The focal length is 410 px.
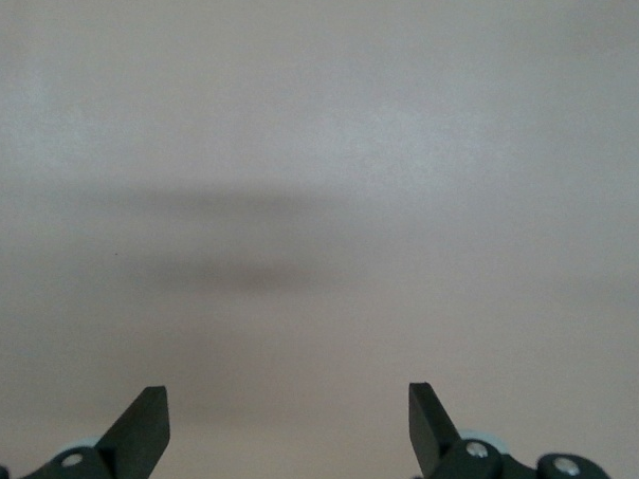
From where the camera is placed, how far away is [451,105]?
494 mm

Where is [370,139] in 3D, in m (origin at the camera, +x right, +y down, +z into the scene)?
(0.063, -0.123, 0.502)

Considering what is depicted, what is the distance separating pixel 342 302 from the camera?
1.764 feet

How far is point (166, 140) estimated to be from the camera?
505 mm

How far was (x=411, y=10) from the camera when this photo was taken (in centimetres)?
47.6

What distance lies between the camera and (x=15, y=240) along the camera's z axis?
528mm

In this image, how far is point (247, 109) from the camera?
0.50m

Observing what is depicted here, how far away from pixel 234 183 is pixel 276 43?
0.17 metres

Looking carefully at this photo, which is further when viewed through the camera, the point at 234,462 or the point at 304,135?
the point at 234,462

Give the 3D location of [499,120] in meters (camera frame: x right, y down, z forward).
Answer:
(0.219, -0.146, 0.496)

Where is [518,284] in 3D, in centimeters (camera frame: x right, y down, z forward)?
(26.0, 5.9, 53.1)

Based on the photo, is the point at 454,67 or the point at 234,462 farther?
the point at 234,462

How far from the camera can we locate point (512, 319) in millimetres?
539

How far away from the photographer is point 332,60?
48.7 cm

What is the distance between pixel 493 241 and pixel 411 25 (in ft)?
0.93

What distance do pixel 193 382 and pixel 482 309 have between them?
15.85 inches

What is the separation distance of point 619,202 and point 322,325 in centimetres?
40.8

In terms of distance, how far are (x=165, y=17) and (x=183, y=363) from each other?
43.8 cm

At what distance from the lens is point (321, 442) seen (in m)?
0.57

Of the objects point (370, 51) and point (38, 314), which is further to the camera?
point (38, 314)

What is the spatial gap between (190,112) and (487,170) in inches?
14.64
